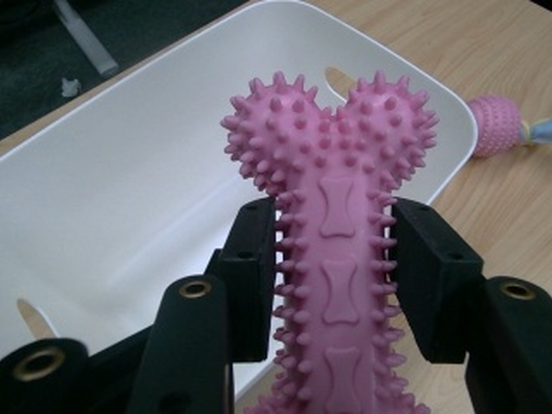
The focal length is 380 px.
distance from the pink spiky bone toy at (335, 216) to the surface at (394, 225) is roughly 0.8 inches
The camera is separated from the pink spiky bone toy at (335, 216) by 3.3 inches.
Between the surface at (456, 307) and the surface at (406, 47), the distance is 17.2 inches.
A straight line from the surface at (254, 252) to the surface at (195, 282) would be 0.5 inches long.
Checking the surface at (207, 61) against the surface at (359, 187), the one with less depth is the surface at (359, 187).
Seen from the camera, the surface at (394, 225) lies at a depth of 3.7 inches.
Seen from the camera, the surface at (254, 252) lies at a depth of 3.0 inches.
